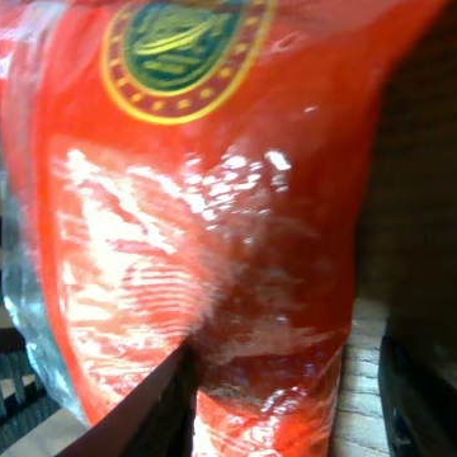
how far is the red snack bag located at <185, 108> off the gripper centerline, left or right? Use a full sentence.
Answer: In the left-right direction, the red snack bag located at <185, 108> is displaced from the claw by 0.6 inches to the left.
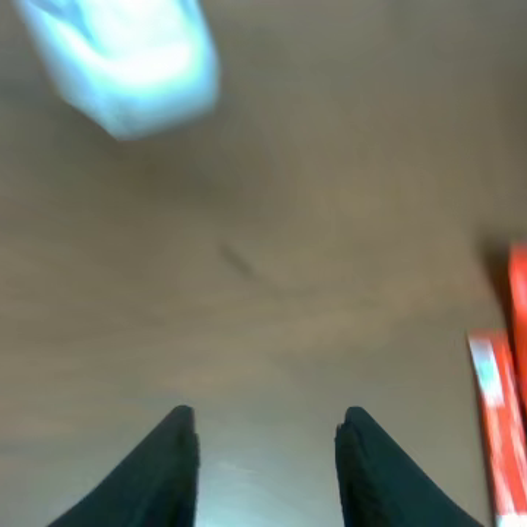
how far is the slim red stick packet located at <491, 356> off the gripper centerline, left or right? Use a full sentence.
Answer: In the left-right direction, the slim red stick packet located at <491, 356> is displaced from the claw by 6.7 inches to the right.
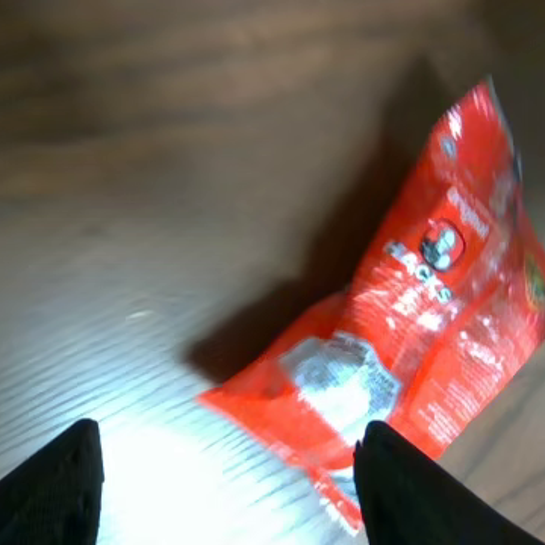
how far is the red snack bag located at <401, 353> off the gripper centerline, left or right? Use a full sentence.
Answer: In the left-right direction, the red snack bag located at <401, 353> is displaced from the claw by 2.5 inches to the right.
